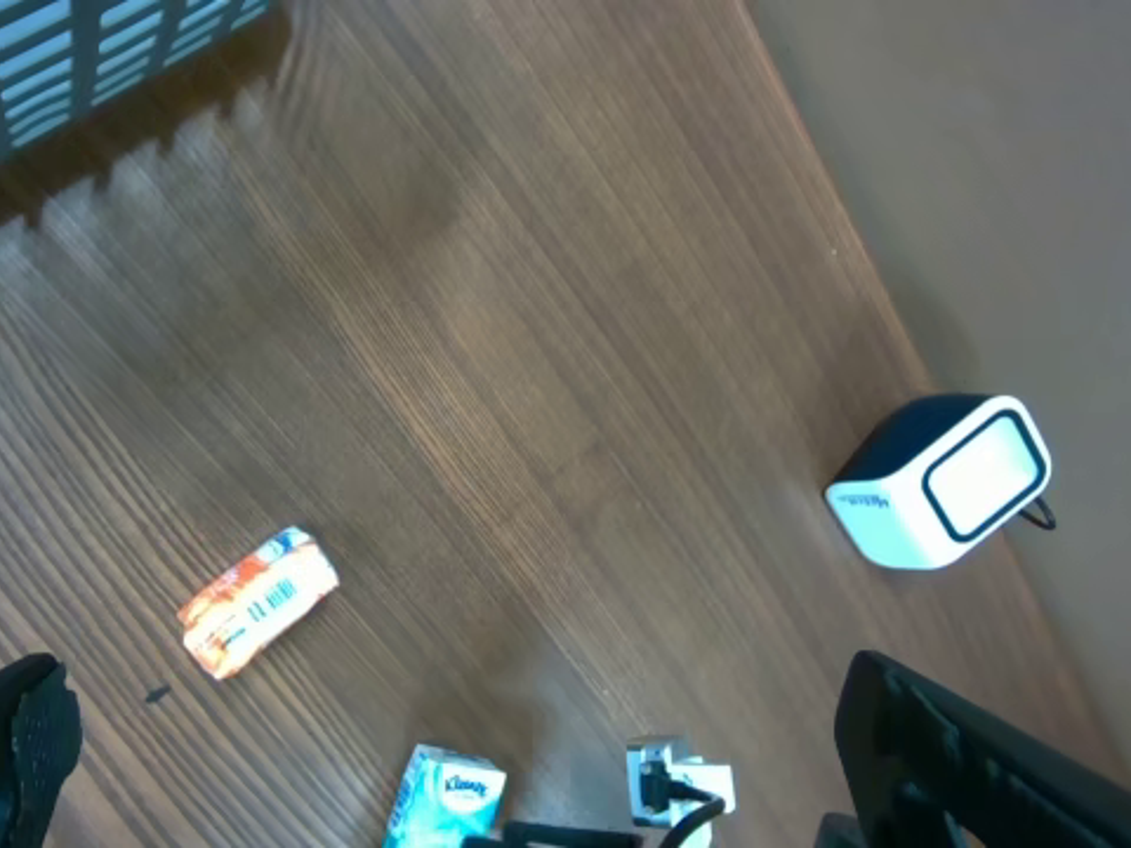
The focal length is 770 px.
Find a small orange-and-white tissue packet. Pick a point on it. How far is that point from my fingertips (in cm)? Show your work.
Where the fingertips would meet: pixel (451, 696), depth ≈ 9.5 cm
Small orange-and-white tissue packet: pixel (272, 587), depth ≈ 35.5 cm
Ahead = object depth − fingertip depth = 35.5 − 9.5 = 26.0 cm
Right of the fingertips ≈ -8.6 cm
Down from the fingertips ≈ 4.1 cm
Total distance = √(ahead² + right² + down²) = √(26.0² + (-8.6)² + 4.1²) = 27.7 cm
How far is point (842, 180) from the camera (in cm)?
57.0
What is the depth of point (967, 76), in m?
0.473
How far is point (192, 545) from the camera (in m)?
0.387
